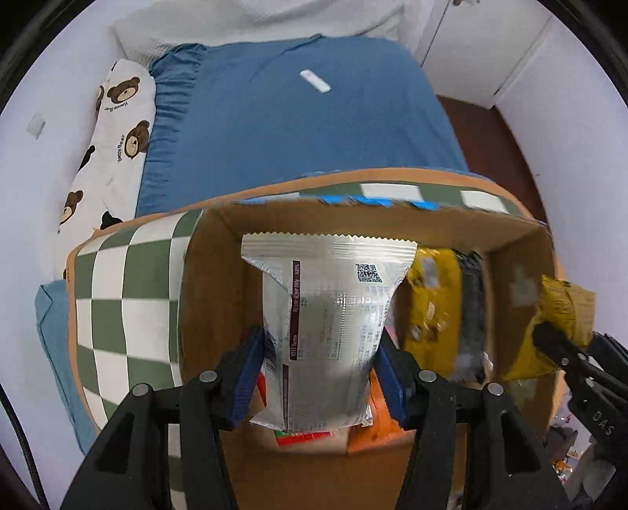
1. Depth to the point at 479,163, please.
120.3 cm
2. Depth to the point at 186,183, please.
64.8 cm
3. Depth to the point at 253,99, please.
70.9 cm
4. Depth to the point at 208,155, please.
66.6 cm
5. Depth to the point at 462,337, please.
20.5 cm
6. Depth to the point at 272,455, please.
19.9 cm
